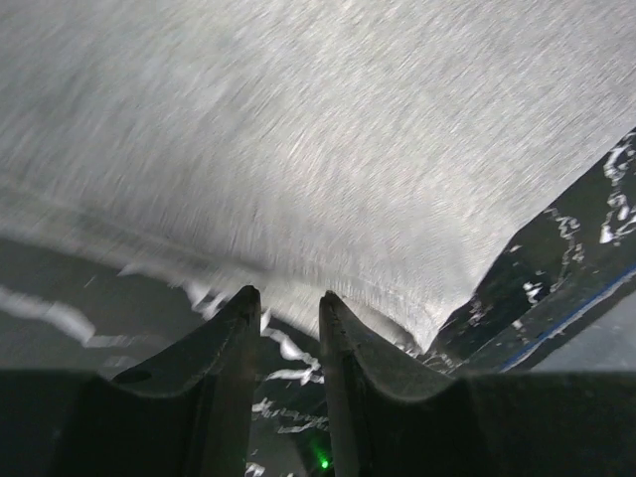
i need the depth for point (287, 190)
Answer in cm.
Answer:
16.0 cm
Please tell me the depth of point (547, 95) as seen from the camera. Answer in cm.
Answer:
18.5 cm
How far away from the viewer does point (159, 64) sit? Answer in cm.
Answer:
11.4 cm
What's the distance from my viewpoint to point (79, 103)? Answer in cm.
Answer:
11.1 cm
Which is the closer of the two, point (405, 45) or point (143, 109)?
Answer:
point (143, 109)
